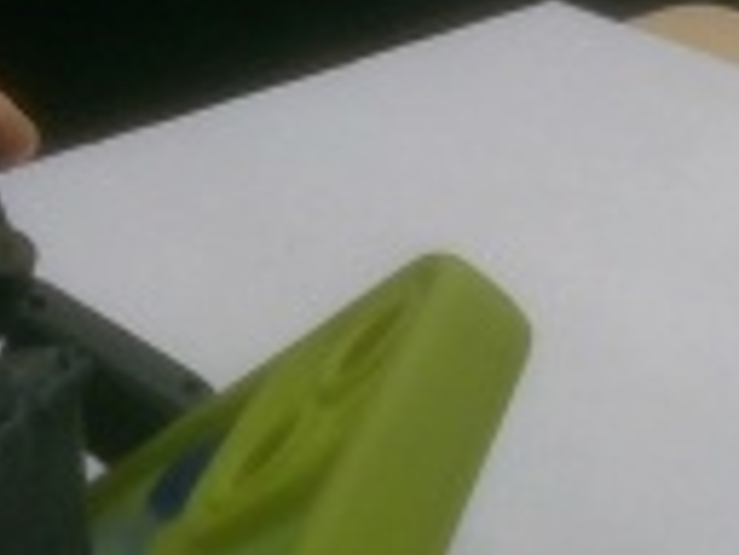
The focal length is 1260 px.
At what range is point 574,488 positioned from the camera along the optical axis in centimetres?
31.5

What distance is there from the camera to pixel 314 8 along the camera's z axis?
1016 millimetres

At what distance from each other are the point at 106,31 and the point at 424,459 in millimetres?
836

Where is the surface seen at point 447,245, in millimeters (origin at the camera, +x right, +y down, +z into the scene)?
(28, -11, 434)

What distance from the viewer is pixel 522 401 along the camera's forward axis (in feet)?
1.144

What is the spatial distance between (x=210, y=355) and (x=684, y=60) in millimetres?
280

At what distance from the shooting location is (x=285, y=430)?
15.3 cm

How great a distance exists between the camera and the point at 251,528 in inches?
5.41

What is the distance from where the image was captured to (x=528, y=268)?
0.412 metres

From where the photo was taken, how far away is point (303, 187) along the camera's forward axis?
19.13 inches

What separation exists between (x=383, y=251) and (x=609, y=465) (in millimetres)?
139

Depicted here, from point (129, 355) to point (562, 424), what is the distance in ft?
0.544

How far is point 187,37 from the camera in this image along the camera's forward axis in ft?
3.139

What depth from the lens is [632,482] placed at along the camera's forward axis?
31.3cm

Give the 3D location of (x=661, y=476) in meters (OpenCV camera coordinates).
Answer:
(0.075, 0.051, 0.313)

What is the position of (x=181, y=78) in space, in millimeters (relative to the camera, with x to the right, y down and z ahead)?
(-138, -149, 965)
